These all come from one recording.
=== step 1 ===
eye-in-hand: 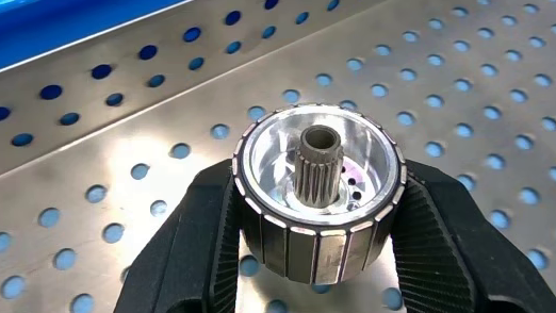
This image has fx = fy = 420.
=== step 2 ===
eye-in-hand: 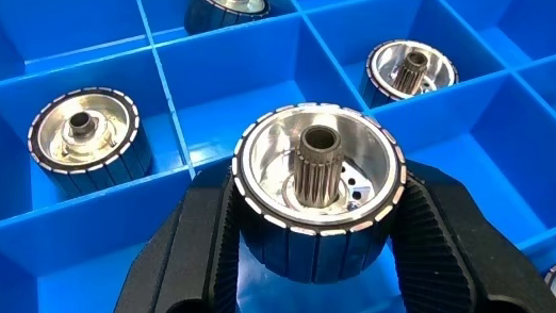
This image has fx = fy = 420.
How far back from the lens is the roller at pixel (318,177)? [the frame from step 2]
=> 0.083 metres
